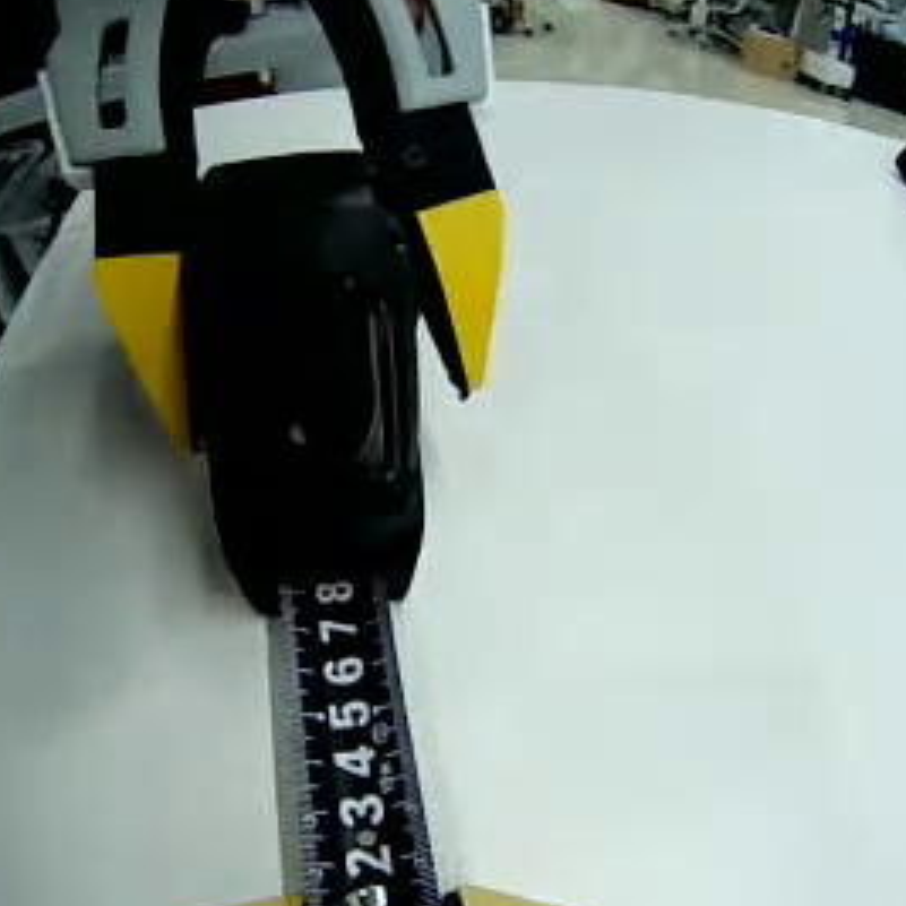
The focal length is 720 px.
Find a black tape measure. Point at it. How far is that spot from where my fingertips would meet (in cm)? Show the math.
Where the fingertips would meet: pixel (382, 891), depth ≈ 12.5 cm
Black tape measure: pixel (357, 799), depth ≈ 12.9 cm
Ahead = object depth − fingertip depth = 12.9 − 12.5 = 0.4 cm
Right of the fingertips ≈ -0.5 cm
Down from the fingertips ≈ -1.8 cm
Straight-line distance = √(ahead² + right² + down²) = √(0.4² + (-0.5)² + (-1.8)²) = 1.9 cm
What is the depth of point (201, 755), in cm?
14.5
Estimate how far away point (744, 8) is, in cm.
307.4
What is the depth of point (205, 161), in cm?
34.5
